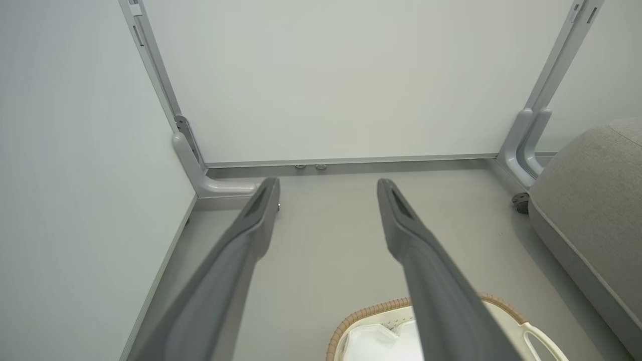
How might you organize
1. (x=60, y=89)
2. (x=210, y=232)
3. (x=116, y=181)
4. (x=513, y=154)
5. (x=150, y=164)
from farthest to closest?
(x=513, y=154)
(x=210, y=232)
(x=150, y=164)
(x=116, y=181)
(x=60, y=89)

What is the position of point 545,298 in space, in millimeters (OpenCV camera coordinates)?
(478, 270, 502)

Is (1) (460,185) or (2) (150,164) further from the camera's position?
(1) (460,185)

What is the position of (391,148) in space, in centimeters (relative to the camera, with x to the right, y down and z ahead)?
(21.0, -7.3, 73.7)

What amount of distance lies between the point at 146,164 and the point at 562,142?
1150 mm

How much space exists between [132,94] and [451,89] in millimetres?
701

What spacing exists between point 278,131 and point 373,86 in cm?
27.8

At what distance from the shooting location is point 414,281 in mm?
74

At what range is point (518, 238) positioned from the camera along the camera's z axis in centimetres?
62.0

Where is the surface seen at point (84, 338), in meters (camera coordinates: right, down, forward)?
(-0.311, 0.217, 0.296)

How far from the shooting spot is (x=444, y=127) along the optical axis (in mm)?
703

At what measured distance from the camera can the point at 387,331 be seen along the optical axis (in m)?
0.372

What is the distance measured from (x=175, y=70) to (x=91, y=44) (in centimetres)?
24.2

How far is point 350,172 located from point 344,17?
0.451 metres

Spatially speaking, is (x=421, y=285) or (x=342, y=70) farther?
(x=342, y=70)

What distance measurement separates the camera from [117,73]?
0.371 meters

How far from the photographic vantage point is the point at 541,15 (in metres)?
0.533

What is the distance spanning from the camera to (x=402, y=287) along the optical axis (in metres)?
0.526

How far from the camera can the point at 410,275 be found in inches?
3.00

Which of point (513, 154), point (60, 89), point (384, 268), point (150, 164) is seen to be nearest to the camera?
point (60, 89)

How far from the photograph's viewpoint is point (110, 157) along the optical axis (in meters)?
0.356

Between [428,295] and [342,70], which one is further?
[342,70]

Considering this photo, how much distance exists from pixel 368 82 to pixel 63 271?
639 millimetres
